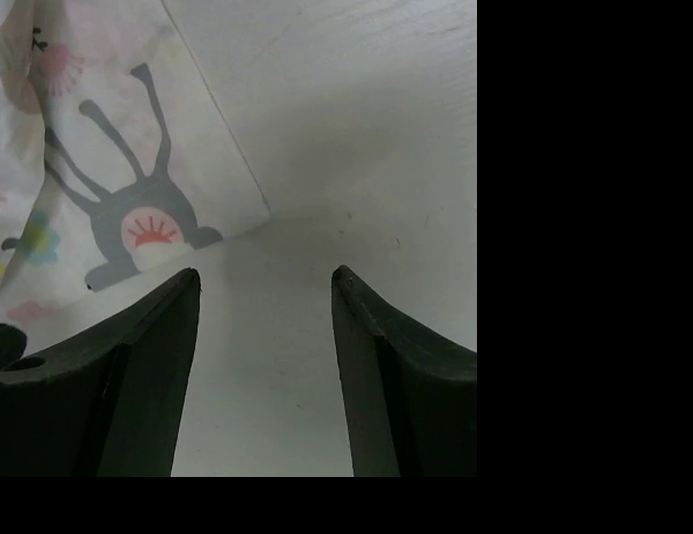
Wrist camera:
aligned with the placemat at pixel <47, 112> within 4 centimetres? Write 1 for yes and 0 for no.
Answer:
0
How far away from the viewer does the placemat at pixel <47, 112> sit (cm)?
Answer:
16.7 centimetres
